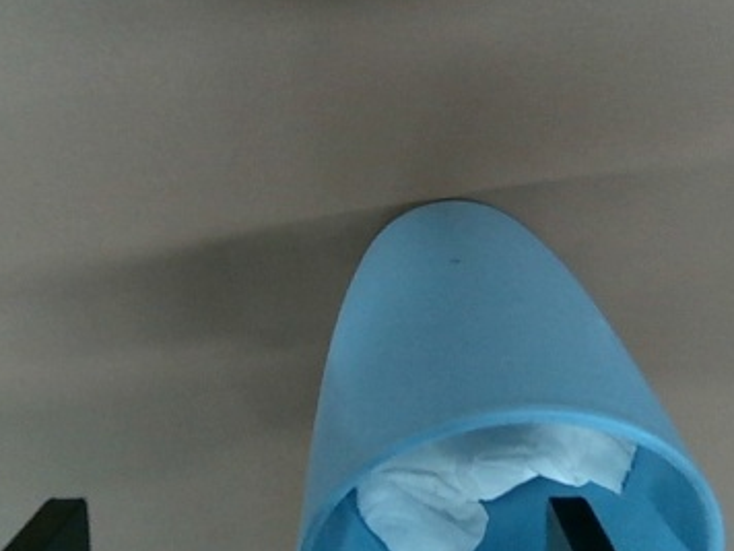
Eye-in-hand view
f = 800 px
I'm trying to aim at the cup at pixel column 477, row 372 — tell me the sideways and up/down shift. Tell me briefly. 29 millimetres right and 37 millimetres up, roughly.
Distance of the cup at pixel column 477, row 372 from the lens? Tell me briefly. Approximately 139 millimetres.
